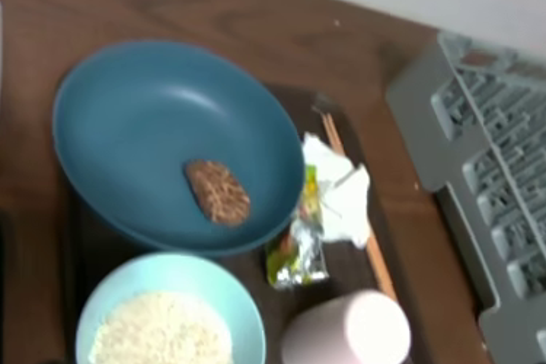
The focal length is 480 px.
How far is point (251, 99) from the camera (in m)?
0.440
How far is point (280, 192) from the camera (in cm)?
41.4
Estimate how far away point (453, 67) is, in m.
0.531
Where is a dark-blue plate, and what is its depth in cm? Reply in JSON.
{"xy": [159, 108], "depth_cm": 42.2}
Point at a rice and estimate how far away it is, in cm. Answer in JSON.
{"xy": [162, 342], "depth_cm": 32.5}
